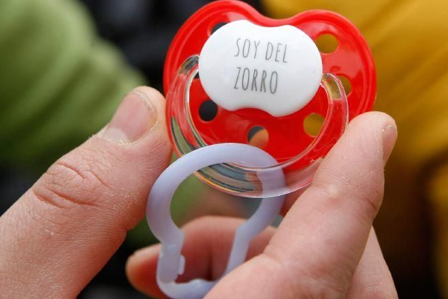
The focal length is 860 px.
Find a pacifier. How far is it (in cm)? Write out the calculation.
Pixel: (266, 89)
Edges: (168, 99), (375, 77)
Size in the image = √((375 − 168)² + (99 − 77)²) = 208 px
True size ≈ 4.3 cm
Depth = focal length × true size / size in the image = 860 × 4.3 / 208 = 17.8 cm
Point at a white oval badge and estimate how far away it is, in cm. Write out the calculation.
Pixel: (259, 68)
Edges: (198, 61), (320, 73)
Size in the image = √((320 − 198)² + (73 − 61)²) = 123 px
True size ≈ 2.5 cm
Depth = focal length × true size / size in the image = 860 × 2.5 / 123 = 17.5 cm
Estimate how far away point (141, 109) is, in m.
0.18
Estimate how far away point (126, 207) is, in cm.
17.3
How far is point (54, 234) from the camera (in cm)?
16.8
